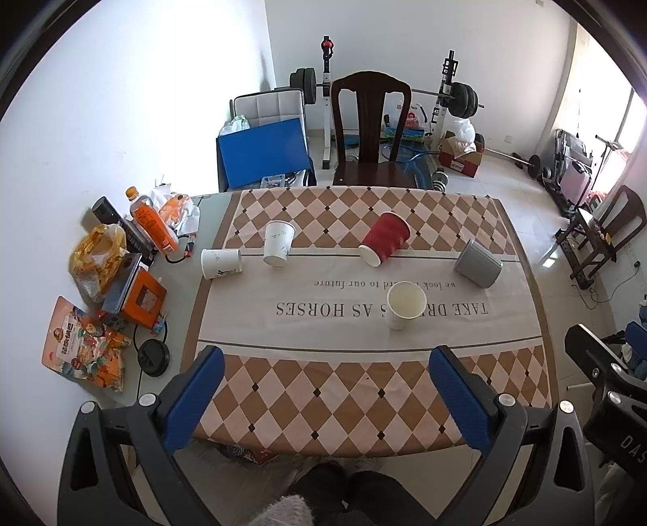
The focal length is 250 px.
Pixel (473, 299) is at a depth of 517mm.
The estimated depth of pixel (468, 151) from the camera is 1718mm.
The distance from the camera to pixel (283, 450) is 374mm.
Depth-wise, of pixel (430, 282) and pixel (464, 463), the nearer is pixel (430, 282).
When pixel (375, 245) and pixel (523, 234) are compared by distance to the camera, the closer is pixel (375, 245).
